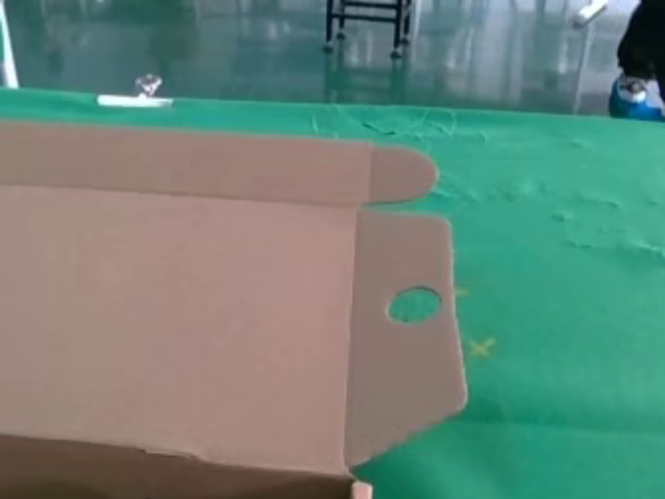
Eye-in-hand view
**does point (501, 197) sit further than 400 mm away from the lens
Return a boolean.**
True

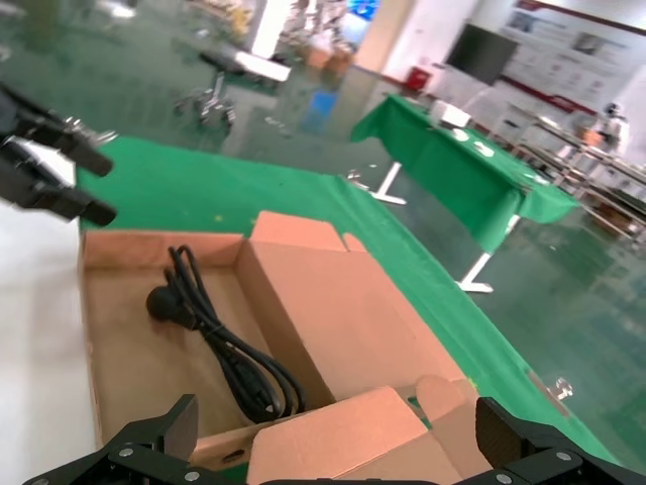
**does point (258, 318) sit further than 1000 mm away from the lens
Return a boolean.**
False

